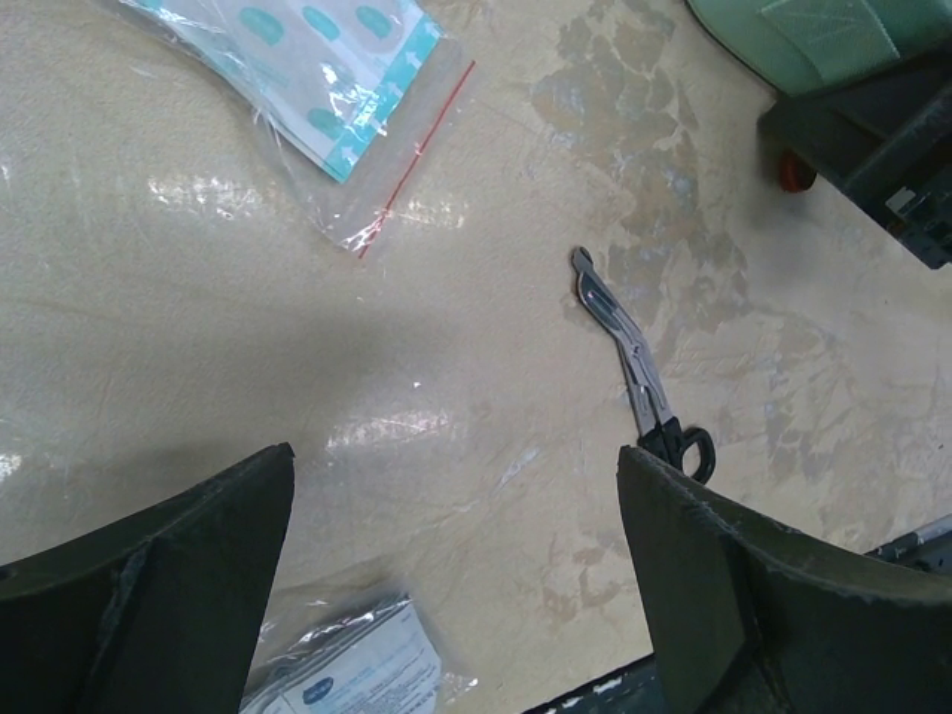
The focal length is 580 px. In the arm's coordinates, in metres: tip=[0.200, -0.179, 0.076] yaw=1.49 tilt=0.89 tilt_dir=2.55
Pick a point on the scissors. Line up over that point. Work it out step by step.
Scissors: pixel (662, 439)
Going straight down, the gripper lands at: (364, 415)
Gap right in the image: about 0.151 m
Gap up in the image: about -0.026 m
Image right, in the arm's axes = (cos(yaw), sin(yaw)) = (cos(1.49), sin(1.49)) = (0.081, 0.997)
Image up, in the arm's axes = (-sin(yaw), cos(yaw)) = (-0.997, 0.081)
Move = gap right * image right + gap up * image up = 0.151 * (0.081, 0.997) + (-0.026) * (-0.997, 0.081) = (0.038, 0.148) m
New position = tip + move = (0.200, -0.179) + (0.038, 0.148) = (0.238, -0.031) m
Length of the move = sqrt(0.038^2 + 0.148^2) = 0.153 m
Lined up before the move (within 0.02 m)? 0.153 >= 0.02, so no
